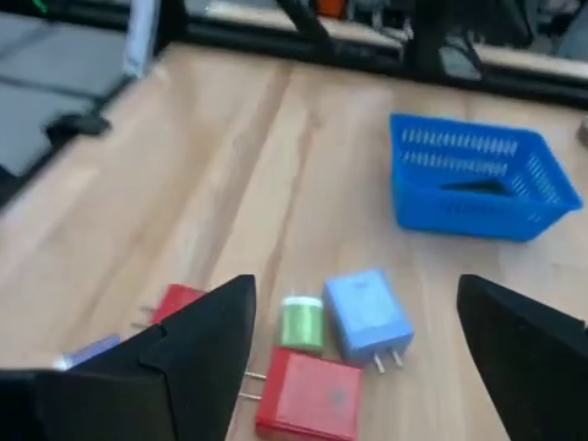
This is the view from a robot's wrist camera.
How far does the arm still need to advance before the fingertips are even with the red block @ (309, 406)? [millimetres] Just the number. 70
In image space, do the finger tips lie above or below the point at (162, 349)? above
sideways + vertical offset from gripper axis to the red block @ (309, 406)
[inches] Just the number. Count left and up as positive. 0.6, -4.4
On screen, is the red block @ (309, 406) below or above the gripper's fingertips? below
